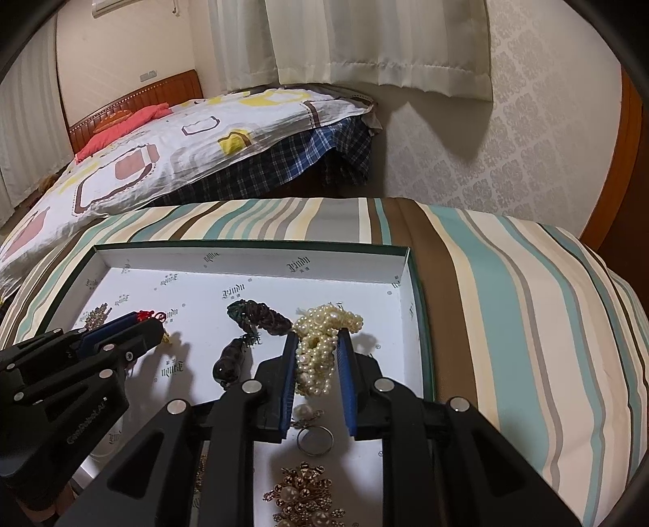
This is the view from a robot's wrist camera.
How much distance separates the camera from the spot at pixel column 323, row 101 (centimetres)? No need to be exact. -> 61
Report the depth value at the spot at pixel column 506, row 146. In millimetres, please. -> 411
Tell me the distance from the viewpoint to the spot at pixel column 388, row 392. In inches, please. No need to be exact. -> 3
